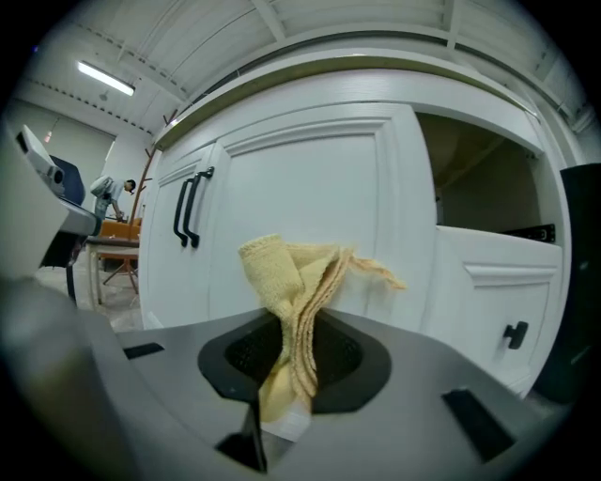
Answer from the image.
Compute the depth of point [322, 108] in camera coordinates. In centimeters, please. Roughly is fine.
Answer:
14 cm
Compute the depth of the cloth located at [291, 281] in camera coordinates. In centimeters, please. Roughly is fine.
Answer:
9 cm
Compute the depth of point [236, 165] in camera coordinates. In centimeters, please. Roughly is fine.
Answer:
18 cm
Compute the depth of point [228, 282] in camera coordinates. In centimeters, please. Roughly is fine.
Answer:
16 cm
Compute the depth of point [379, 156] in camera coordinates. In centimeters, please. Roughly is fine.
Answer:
12 cm
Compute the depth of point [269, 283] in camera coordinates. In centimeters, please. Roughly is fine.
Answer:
9 cm
